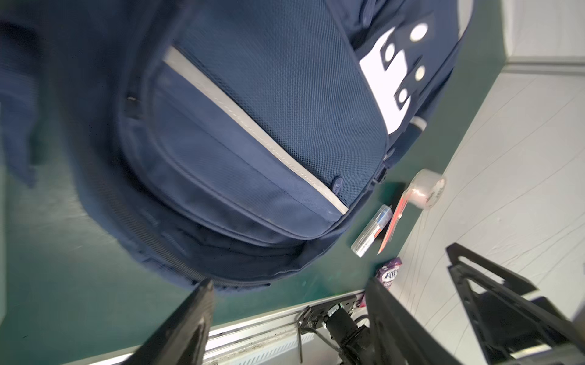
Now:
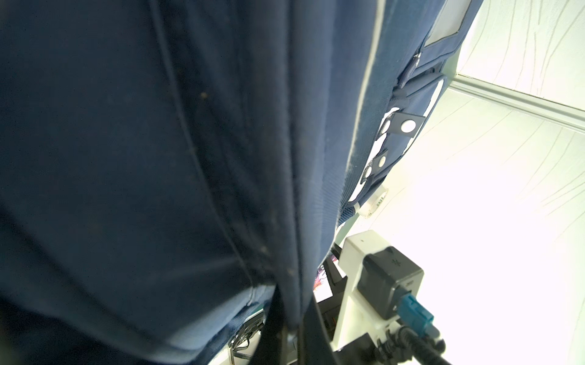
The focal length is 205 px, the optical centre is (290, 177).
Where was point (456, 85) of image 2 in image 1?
[513, 69]
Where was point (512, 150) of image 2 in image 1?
out of view
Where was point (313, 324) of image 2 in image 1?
on the gripper
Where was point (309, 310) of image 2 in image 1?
on the gripper
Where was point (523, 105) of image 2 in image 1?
out of view
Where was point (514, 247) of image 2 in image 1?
out of view
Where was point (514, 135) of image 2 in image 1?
out of view
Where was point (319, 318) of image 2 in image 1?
on the gripper
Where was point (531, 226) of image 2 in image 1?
out of view
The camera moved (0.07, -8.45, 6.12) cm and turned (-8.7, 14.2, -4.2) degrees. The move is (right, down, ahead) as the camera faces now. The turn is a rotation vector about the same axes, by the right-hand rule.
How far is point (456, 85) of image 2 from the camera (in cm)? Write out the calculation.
Same point in image 1: (513, 69)
Lens distortion: small, but non-square pixels can throw off triangulation
Depth ≈ 60.4 cm
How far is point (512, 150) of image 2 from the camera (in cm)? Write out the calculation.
Same point in image 1: out of view, so can't triangulate
Depth ≈ 53.5 cm
